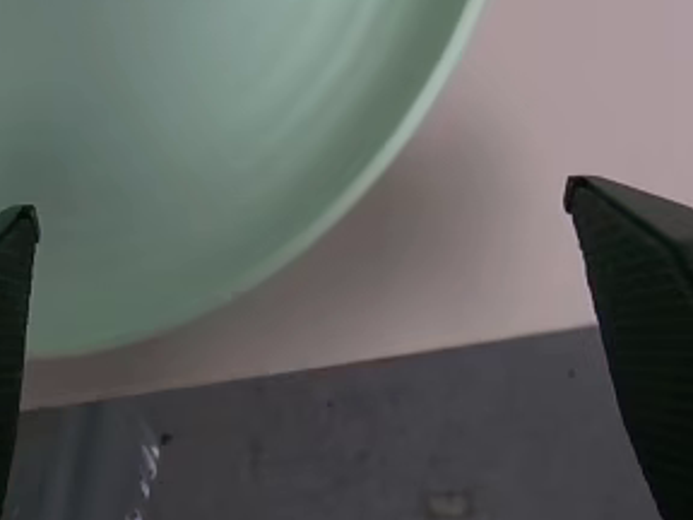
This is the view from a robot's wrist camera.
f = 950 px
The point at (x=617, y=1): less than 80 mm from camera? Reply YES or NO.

NO

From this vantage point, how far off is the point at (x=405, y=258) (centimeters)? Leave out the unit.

17.9

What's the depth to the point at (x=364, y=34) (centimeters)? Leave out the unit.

17.1

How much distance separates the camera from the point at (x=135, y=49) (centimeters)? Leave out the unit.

17.9

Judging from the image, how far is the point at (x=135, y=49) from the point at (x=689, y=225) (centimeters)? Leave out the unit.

11.1

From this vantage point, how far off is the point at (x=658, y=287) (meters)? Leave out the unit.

0.104

